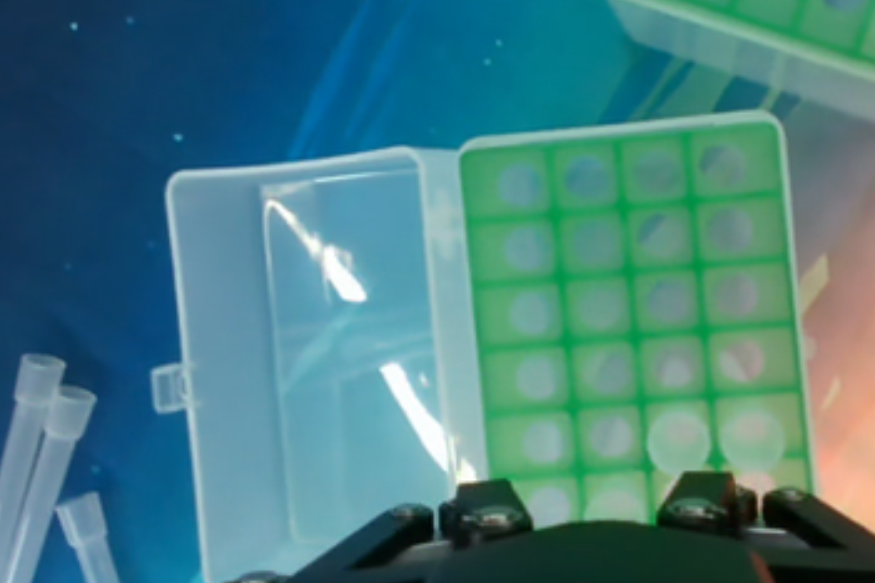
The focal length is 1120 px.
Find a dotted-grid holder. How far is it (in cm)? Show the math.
Position in the image: (631, 267)
Endpoints: (476, 338), (796, 307)
Span in pixels = sqrt((796 - 476)^2 + (338 - 307)^2) = 321 px
Real span ≈ 8.4 cm
Distance = focal length * real span / span in pixels = 1120 * 8.4 / 321 = 29.3 cm
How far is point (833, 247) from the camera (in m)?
0.422
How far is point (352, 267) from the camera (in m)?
0.429
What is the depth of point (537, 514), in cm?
29.3
